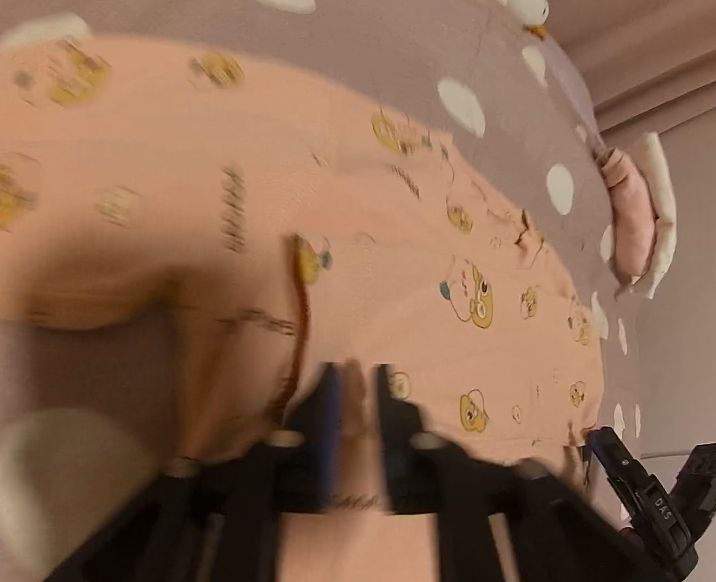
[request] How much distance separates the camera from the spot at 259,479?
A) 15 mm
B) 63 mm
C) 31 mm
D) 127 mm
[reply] B) 63 mm
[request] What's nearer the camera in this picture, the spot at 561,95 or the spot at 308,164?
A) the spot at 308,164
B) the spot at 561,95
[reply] A) the spot at 308,164
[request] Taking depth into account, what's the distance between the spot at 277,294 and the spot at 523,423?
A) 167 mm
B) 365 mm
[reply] A) 167 mm
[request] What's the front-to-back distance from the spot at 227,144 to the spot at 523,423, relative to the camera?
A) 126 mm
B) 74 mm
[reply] B) 74 mm
